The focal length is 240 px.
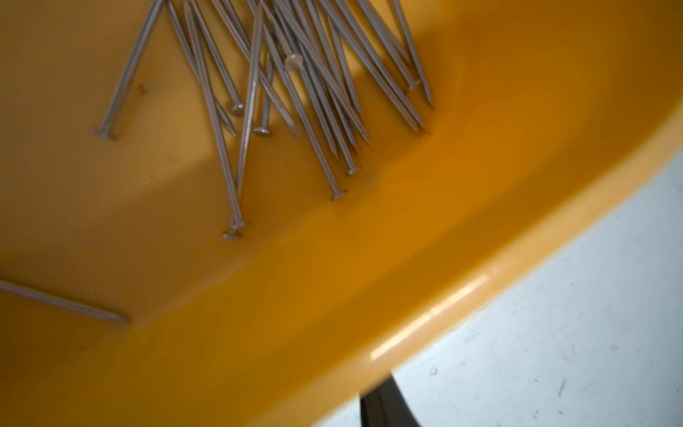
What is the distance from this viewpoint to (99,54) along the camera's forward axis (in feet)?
0.260

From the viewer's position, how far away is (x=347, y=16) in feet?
0.286

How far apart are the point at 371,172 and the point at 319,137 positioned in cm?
2.3

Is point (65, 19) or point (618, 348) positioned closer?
point (65, 19)

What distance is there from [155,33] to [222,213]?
2.40 inches

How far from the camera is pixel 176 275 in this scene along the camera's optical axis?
86mm

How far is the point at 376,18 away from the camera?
0.088m

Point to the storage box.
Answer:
[369,258]

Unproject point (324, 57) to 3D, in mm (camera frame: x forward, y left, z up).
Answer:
(88, 5, 52)

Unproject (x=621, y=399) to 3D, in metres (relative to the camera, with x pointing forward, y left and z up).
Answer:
(0.120, -0.142, -0.089)

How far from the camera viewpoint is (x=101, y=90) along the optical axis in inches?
3.14

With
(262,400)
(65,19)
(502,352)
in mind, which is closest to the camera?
(262,400)

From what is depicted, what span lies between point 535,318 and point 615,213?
0.203 ft

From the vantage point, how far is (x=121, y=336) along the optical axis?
0.272ft

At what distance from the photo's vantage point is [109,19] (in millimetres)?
79

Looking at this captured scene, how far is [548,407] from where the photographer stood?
114 millimetres

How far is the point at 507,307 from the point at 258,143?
12.6 centimetres
